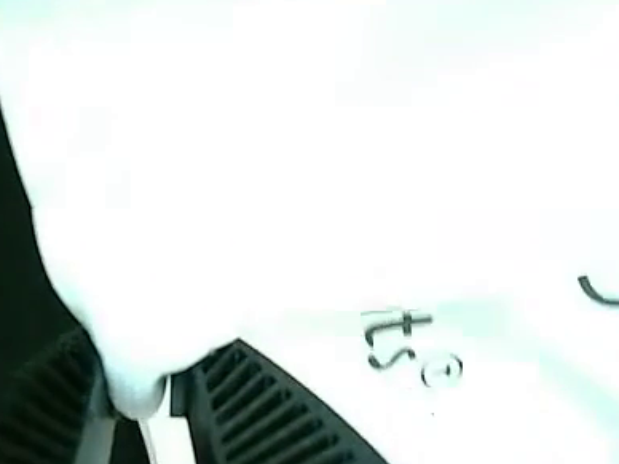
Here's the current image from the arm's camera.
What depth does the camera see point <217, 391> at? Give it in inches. Approximately 4.3 in
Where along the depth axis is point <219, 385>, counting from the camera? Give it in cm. Approximately 11.1 cm
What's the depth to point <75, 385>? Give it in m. Approximately 0.105 m
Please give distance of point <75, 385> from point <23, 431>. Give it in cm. Approximately 1.3 cm
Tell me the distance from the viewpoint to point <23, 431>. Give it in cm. Approximately 9.3 cm
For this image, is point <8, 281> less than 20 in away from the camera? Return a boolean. True
